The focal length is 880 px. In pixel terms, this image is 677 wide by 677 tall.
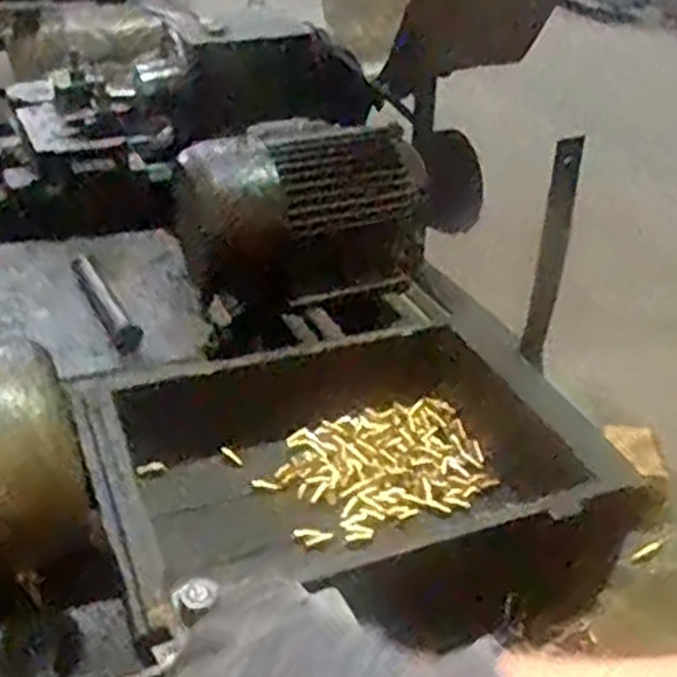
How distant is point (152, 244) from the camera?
3.536 feet

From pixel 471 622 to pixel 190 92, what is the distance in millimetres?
871

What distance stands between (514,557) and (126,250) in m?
0.589

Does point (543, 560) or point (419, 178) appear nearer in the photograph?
point (543, 560)

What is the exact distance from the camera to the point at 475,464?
880mm

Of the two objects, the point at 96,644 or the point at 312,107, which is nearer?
the point at 96,644

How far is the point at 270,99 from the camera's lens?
1.314 meters

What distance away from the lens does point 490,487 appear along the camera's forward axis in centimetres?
85.8

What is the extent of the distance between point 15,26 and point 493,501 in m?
2.230

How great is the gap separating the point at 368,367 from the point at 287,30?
1.858ft

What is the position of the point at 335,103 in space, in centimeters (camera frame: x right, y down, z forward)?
(-0.4, -36.0, 135.4)

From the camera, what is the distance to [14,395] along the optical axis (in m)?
0.608

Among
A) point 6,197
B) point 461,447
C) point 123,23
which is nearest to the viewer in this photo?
point 461,447

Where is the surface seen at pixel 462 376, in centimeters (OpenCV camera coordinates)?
(13.1, 4.0, 92.3)

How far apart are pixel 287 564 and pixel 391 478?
138 mm

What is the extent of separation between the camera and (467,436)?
91.3cm

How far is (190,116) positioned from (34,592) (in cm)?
78.8

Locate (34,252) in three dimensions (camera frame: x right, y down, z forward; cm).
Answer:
(-37.0, -10.5, 108.8)

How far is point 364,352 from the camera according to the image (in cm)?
93.9

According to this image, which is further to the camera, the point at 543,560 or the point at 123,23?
the point at 123,23

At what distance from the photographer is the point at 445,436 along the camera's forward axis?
0.917 metres

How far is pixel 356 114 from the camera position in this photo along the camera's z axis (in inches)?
54.09

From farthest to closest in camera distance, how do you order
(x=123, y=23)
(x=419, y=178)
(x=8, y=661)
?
(x=123, y=23) > (x=419, y=178) > (x=8, y=661)
